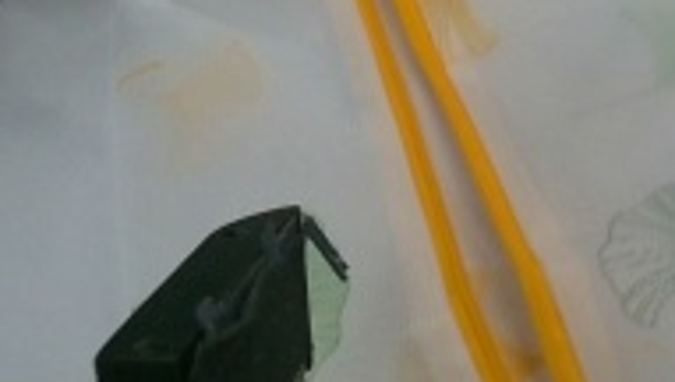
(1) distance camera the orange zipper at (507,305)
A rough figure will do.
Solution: 18cm or so.
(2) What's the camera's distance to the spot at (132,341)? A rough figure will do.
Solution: I'd say 7cm.
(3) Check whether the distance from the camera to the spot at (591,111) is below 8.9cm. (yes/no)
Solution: No.
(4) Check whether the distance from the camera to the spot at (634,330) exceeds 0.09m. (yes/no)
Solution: Yes.
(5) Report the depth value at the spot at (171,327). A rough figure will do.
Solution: The spot at (171,327) sits about 7cm away.
